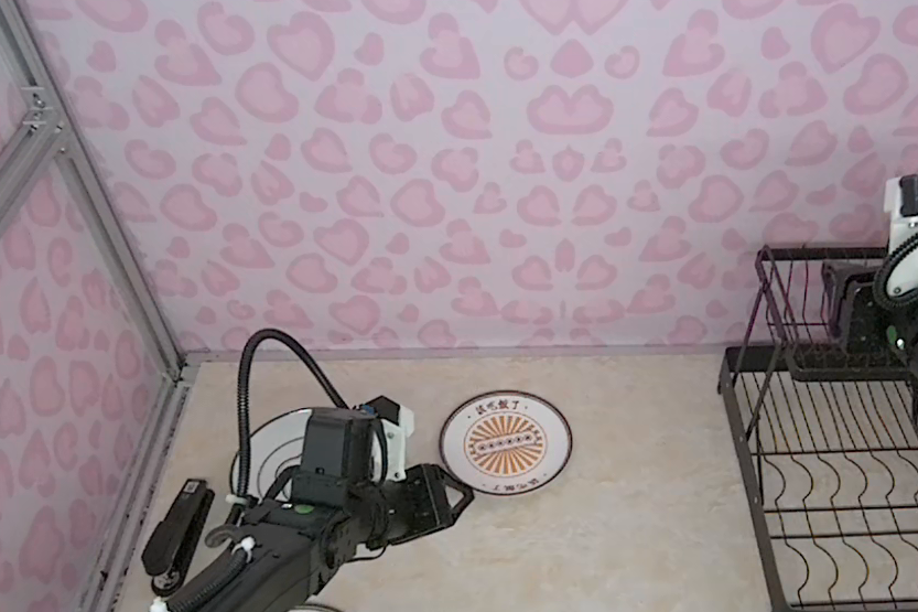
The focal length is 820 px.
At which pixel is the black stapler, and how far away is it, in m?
(194, 500), 1.046 m
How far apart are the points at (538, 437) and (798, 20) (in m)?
0.584
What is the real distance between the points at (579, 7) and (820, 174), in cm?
35.7
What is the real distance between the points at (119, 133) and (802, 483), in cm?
94.6
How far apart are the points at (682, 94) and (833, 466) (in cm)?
50.3
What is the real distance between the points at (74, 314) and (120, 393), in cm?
14.9
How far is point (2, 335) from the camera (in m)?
0.895
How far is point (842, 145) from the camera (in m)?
1.021
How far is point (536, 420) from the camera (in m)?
1.143
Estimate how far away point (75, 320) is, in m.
1.032
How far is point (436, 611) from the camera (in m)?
0.989
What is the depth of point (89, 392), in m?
1.072
